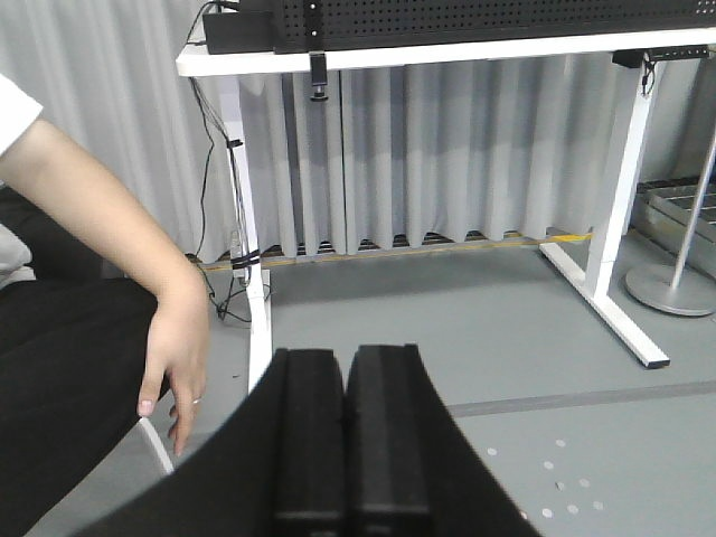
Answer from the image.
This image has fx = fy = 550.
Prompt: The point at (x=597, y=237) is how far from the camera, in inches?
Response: Around 63.4 inches.

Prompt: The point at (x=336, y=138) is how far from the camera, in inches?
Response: Around 69.3 inches.

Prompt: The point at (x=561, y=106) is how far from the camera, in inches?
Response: Around 70.7 inches.

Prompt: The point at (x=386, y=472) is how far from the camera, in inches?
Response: Around 3.2 inches.

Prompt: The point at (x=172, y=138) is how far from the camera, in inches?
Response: Around 69.0 inches.

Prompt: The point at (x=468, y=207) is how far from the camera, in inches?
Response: Around 76.8 inches.

